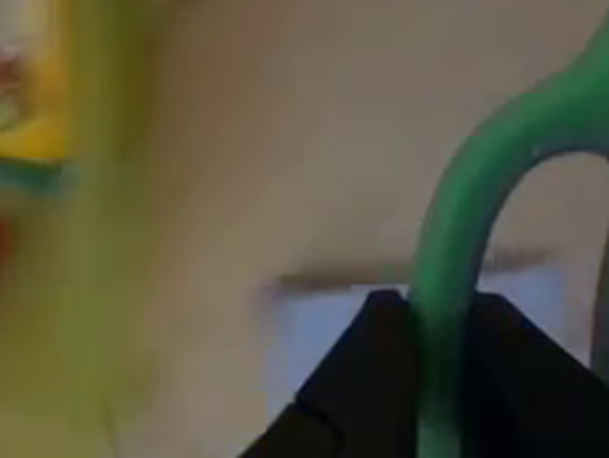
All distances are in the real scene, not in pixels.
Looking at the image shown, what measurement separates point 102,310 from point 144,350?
0.017 m

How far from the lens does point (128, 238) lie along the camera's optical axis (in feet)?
0.744

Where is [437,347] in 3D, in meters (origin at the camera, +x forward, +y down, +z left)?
(0.095, 0.013, -0.015)

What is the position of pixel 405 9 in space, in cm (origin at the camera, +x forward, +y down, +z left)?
(18.6, -4.8, -2.2)

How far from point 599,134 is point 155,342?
16.0 cm

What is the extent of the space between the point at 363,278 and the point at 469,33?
6.6 cm

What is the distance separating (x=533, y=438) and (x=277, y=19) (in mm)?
144

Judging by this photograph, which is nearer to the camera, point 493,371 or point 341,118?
point 493,371

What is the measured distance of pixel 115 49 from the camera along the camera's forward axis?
0.588ft

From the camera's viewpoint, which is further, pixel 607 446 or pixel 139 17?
pixel 139 17

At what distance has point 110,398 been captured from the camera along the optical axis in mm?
241

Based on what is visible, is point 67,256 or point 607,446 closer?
point 607,446

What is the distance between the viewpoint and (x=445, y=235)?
0.329ft

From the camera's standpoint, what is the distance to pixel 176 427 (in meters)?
0.247

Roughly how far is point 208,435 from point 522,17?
0.142m

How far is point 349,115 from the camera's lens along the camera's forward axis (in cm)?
19.9

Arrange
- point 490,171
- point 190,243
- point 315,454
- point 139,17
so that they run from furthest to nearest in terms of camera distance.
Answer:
1. point 190,243
2. point 139,17
3. point 490,171
4. point 315,454

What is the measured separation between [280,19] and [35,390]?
0.127 m

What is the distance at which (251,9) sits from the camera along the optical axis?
0.196 meters

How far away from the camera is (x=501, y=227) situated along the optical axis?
0.198m

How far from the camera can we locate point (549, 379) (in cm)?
8.0

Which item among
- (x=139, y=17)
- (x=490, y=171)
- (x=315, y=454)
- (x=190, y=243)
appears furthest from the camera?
(x=190, y=243)

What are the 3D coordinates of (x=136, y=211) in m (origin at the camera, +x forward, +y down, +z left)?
(0.224, -0.005, 0.043)
